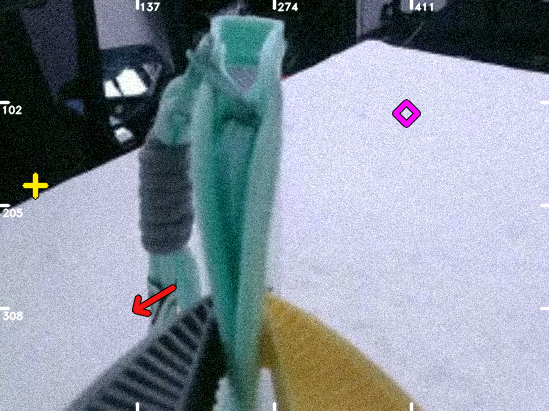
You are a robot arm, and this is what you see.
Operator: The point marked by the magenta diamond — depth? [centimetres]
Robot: 61.1 centimetres.
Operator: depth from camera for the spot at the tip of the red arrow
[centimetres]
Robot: 39.3 centimetres.
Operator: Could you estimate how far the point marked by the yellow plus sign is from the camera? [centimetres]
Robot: 72.6 centimetres.
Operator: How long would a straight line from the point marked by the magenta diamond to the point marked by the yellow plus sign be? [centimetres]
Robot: 53.0 centimetres.
